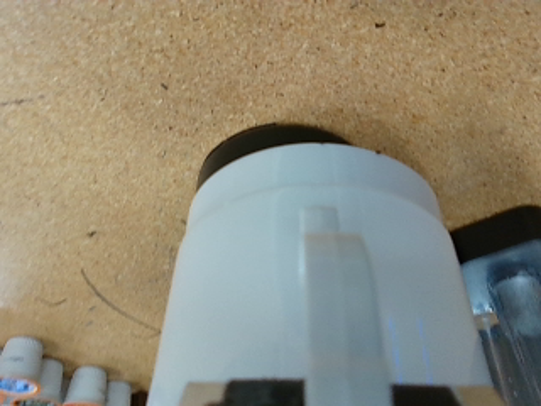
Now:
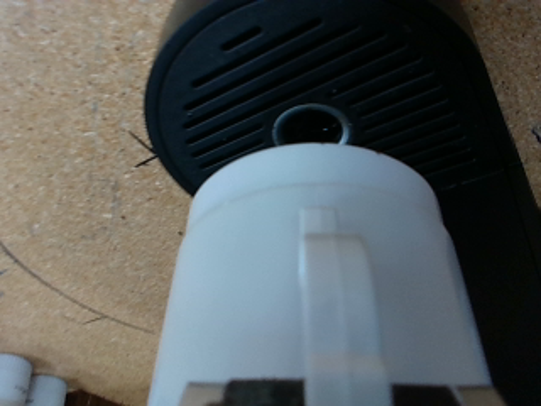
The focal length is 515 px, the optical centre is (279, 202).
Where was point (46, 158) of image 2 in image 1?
[130, 236]
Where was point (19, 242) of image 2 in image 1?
[107, 286]
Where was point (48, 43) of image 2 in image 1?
[137, 181]
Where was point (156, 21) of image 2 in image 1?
[196, 167]
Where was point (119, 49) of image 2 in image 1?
[176, 181]
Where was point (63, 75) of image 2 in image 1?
[144, 195]
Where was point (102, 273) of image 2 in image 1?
[161, 301]
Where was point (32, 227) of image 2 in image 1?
[117, 276]
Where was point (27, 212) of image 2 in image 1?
[115, 267]
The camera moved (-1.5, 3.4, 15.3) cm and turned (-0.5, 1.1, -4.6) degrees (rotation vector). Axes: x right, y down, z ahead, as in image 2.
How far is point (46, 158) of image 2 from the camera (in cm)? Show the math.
Same point in image 1: (130, 236)
Lens distortion: small
Corrected for the turn = (130, 236) rotated by (0.5, -1.1, 4.6) degrees = (117, 219)
Shift in x = 117 - 46 = 71 px
Pixels from centre = 117 - 279 = -162 px
Depth = (focal length * move right - pixels from centre * move ahead) / shift = (515 * (-1.5) - (-162) * 15.3) / 71 = (-772.5 - (-2478.6)) / 71 = 1706.1 / 71 = 24.0 cm
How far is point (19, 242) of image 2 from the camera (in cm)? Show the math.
Same point in image 1: (107, 286)
Lens distortion: small
Corrected for the turn = (107, 286) rotated by (0.5, -1.1, 4.6) degrees = (90, 267)
Shift in x = 90 - 19 = 71 px
Pixels from centre = 90 - 279 = -189 px
Depth = (focal length * move right - pixels from centre * move ahead) / shift = (515 * (-1.5) - (-189) * 15.3) / 71 = (-772.5 - (-2891.7)) / 71 = 2119.2 / 71 = 29.8 cm
